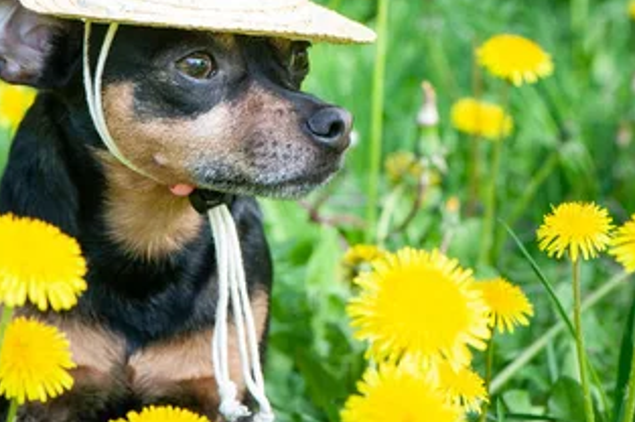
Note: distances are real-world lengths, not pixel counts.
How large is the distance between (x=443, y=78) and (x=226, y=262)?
5.39 ft

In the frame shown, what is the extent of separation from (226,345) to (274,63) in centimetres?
41

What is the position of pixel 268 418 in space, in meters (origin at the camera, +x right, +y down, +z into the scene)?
(-0.06, 0.28, 2.17)

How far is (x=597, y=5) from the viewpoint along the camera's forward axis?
16.1 feet

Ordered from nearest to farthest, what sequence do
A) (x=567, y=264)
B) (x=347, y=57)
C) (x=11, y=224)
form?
1. (x=11, y=224)
2. (x=567, y=264)
3. (x=347, y=57)

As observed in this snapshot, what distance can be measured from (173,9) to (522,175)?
1.95 m

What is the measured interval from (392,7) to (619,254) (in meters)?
2.51

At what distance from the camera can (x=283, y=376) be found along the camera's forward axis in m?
2.94

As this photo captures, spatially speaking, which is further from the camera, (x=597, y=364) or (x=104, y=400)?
(x=597, y=364)

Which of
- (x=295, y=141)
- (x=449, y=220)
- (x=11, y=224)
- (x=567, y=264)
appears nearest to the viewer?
(x=11, y=224)

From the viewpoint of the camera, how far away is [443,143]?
3754 mm

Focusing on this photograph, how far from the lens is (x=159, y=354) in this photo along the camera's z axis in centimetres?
237

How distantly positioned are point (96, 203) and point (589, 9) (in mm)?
2723

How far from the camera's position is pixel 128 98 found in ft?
7.32

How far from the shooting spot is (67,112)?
2.37 meters

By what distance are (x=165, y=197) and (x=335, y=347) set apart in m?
0.65

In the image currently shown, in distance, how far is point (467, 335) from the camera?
1708mm

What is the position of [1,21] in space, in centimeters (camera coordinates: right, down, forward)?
(-46, -27, 233)

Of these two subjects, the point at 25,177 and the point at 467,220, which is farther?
the point at 467,220

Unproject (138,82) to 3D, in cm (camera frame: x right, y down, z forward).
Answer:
(-25, -18, 223)

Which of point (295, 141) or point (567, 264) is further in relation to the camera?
point (567, 264)

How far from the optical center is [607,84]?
165 inches

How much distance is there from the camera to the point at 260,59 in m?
2.29
